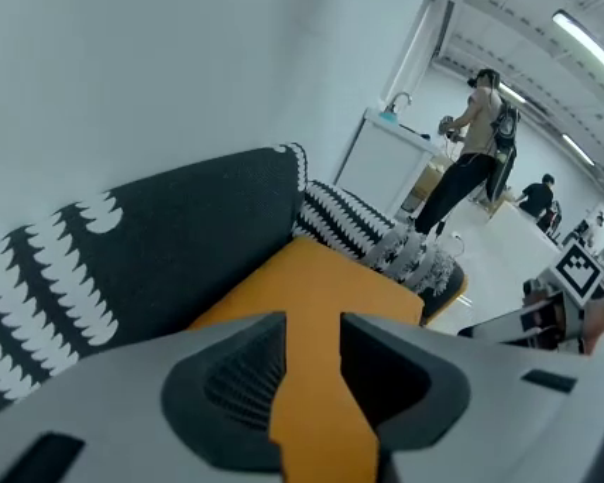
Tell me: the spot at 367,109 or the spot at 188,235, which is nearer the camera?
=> the spot at 188,235
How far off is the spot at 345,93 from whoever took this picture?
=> 701 mm
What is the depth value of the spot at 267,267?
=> 464 mm
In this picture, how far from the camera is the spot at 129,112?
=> 194 mm
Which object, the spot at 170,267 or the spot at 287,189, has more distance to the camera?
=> the spot at 287,189
